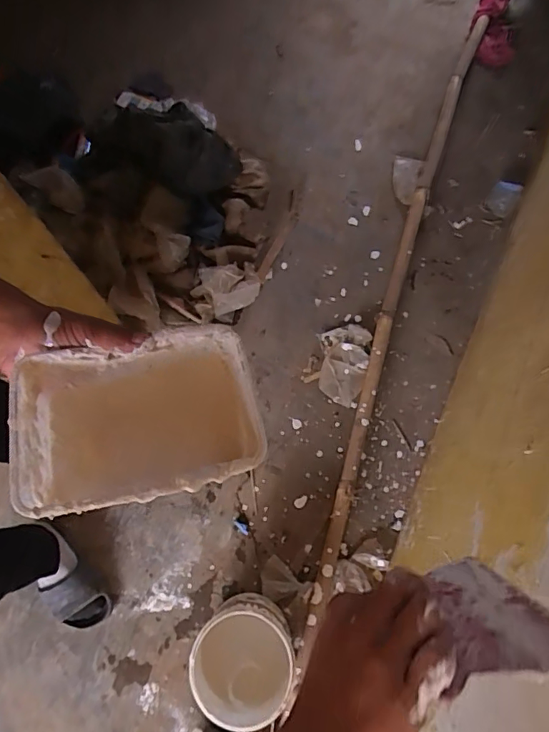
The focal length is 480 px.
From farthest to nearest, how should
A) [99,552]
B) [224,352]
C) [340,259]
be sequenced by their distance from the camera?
1. [340,259]
2. [99,552]
3. [224,352]

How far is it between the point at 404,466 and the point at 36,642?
87.0cm

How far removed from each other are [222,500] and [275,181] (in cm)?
90.2

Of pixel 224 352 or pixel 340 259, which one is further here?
pixel 340 259

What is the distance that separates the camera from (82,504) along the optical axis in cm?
31.7

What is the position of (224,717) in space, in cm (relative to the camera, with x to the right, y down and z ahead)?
(-8.5, 58.8, 83.4)

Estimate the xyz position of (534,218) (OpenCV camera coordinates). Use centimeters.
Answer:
(59.6, -33.9, 108.9)

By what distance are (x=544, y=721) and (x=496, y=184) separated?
4.084 ft

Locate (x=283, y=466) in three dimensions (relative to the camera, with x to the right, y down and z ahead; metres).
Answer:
(0.020, 0.230, 1.122)

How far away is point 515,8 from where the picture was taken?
4.619ft

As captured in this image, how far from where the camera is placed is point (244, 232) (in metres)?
1.187

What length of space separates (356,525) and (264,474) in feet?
0.760

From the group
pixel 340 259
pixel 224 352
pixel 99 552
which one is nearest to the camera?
pixel 224 352

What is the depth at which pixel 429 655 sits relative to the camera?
293 mm

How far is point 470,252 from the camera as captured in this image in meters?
1.268

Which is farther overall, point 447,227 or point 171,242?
point 447,227

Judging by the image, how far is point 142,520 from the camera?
1065mm

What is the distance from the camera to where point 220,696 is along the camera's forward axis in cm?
85.4

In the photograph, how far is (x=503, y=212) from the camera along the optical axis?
128.0cm

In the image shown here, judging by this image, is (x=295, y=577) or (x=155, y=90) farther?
(x=155, y=90)

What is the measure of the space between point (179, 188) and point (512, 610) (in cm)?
102.2

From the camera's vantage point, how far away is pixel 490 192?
4.236 feet

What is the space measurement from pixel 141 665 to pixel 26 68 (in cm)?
150.7
